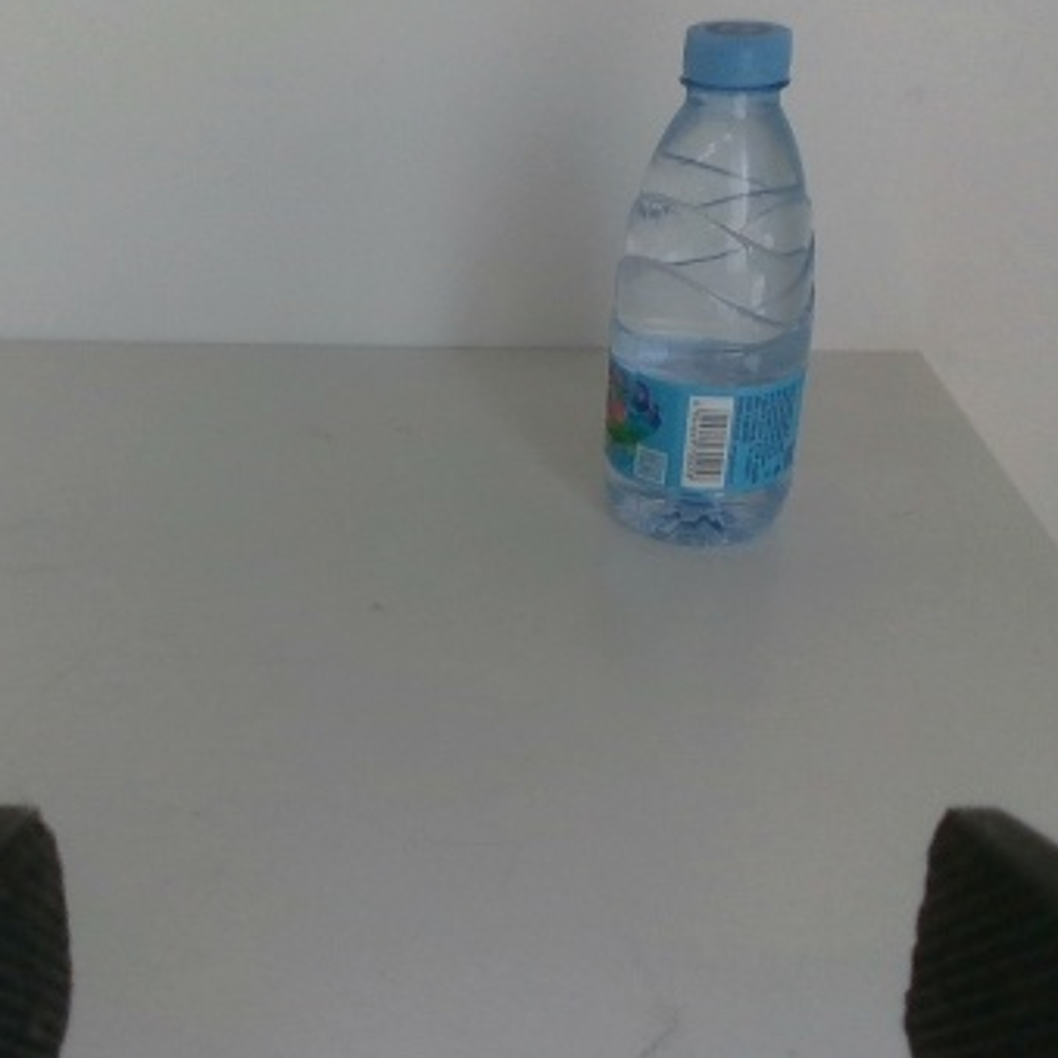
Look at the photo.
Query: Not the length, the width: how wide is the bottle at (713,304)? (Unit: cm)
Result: 6 cm
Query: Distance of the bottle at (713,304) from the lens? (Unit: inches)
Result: 17 in
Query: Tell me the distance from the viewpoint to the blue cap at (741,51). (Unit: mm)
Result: 416 mm
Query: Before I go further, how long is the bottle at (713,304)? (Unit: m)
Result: 0.17 m
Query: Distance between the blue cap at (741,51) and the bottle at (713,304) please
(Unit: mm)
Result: 75 mm
